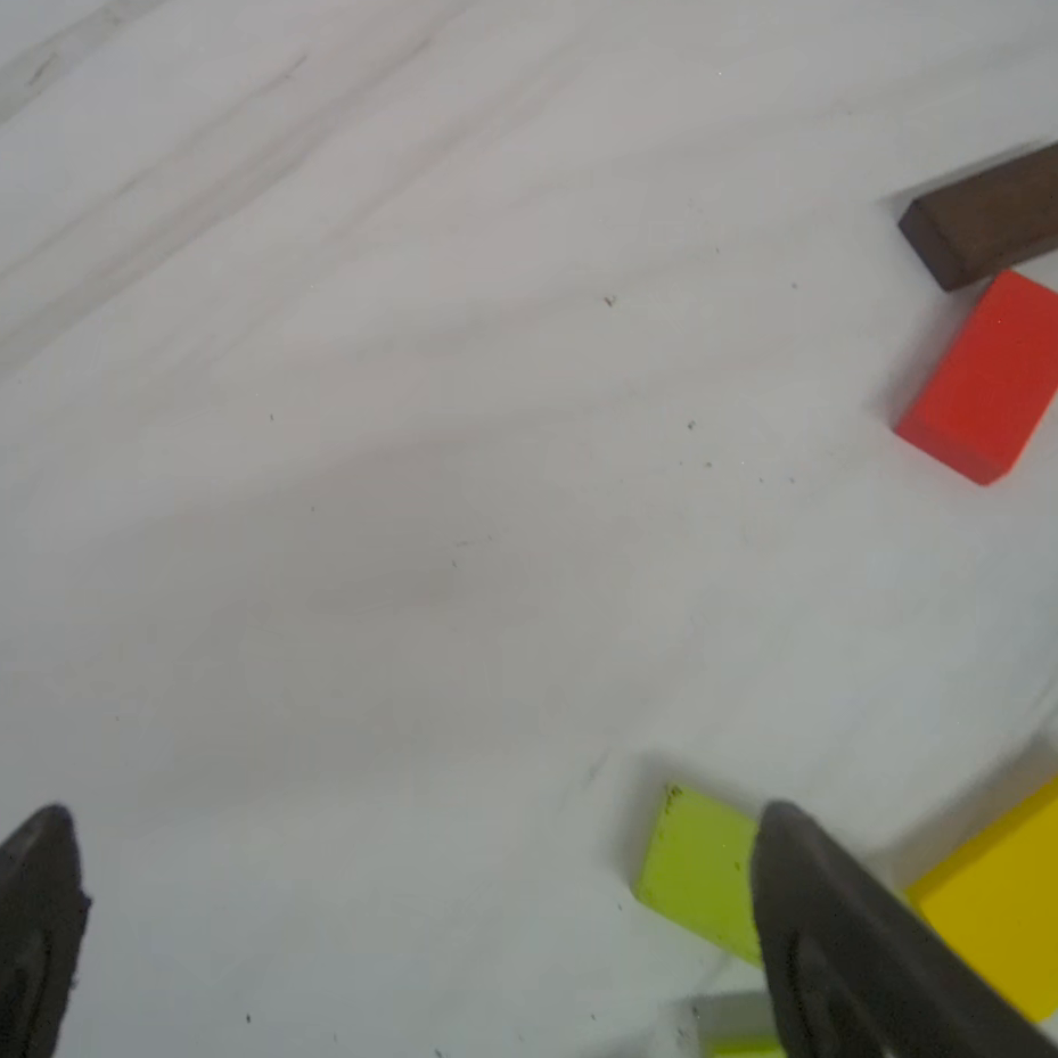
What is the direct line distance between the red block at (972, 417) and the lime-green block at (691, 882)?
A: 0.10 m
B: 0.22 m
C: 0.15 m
C
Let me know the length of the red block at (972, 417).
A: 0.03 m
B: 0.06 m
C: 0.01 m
B
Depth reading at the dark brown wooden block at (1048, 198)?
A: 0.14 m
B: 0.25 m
B
